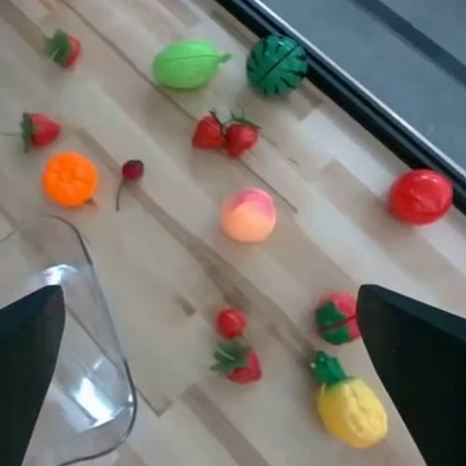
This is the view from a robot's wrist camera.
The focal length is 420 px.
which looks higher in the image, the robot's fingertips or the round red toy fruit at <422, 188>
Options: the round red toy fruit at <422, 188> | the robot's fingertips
the round red toy fruit at <422, 188>
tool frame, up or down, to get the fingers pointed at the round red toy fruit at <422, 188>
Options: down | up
down
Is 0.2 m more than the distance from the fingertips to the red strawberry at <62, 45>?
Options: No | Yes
No
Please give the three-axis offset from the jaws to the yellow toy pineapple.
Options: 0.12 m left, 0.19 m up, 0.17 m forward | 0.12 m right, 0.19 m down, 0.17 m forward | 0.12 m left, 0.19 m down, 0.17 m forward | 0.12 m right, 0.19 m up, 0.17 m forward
0.12 m right, 0.19 m down, 0.17 m forward
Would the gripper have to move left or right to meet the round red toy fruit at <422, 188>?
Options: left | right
right
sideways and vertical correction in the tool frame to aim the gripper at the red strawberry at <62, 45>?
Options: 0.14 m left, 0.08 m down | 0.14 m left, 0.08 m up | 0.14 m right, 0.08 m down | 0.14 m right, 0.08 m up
0.14 m left, 0.08 m up
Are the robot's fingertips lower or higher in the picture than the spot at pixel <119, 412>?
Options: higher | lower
higher
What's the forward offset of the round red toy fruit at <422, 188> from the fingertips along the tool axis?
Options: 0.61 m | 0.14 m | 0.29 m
0.29 m
